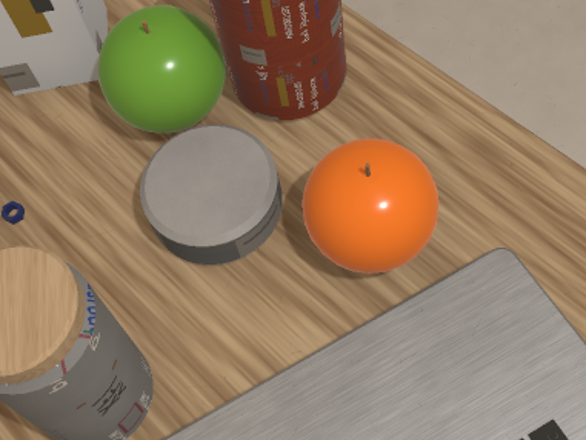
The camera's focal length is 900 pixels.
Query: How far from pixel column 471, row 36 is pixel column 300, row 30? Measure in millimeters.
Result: 955
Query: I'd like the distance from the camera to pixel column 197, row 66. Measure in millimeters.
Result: 545
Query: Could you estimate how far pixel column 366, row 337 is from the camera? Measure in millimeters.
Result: 507
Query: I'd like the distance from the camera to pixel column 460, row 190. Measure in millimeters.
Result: 557
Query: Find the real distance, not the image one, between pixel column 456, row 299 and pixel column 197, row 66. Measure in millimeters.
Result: 207
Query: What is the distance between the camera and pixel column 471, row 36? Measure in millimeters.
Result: 1408
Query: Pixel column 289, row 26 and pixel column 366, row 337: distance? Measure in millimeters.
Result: 180
